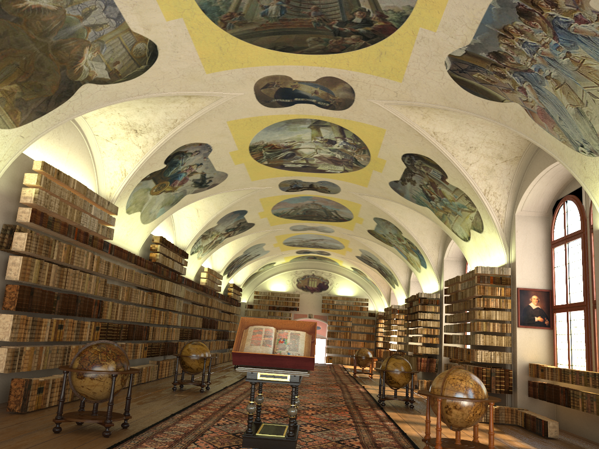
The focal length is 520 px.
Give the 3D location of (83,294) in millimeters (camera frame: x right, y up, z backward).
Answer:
(-5726, -1577, -13740)

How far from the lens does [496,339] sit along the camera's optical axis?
13.0 meters

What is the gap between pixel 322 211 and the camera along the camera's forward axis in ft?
79.0

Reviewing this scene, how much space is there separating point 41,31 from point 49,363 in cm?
664

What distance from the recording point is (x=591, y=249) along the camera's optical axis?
1123cm

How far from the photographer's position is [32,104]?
9457 millimetres

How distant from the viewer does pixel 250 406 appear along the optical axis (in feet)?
25.9

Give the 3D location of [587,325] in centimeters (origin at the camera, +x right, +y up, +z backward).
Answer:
(626, -198, -1127)

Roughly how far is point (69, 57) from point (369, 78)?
19.7 feet

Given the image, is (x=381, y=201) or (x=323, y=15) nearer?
(x=323, y=15)

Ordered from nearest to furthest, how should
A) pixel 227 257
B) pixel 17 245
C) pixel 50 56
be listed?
pixel 50 56
pixel 17 245
pixel 227 257

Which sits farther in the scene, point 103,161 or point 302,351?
point 103,161

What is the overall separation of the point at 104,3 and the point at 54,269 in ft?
18.0

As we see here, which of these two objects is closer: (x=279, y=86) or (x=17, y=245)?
(x=17, y=245)

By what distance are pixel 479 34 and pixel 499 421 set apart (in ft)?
28.8

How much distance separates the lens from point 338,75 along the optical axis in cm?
1149

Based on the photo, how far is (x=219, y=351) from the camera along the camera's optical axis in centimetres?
3343

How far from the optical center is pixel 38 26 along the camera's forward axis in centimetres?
818

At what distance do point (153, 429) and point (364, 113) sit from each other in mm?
8706

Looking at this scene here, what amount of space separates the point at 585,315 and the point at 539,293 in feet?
6.16

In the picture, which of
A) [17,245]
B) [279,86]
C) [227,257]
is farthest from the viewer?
[227,257]

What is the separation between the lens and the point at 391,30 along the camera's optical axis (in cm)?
946

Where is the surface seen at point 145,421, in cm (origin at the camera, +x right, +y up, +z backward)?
(-281, -343, -950)
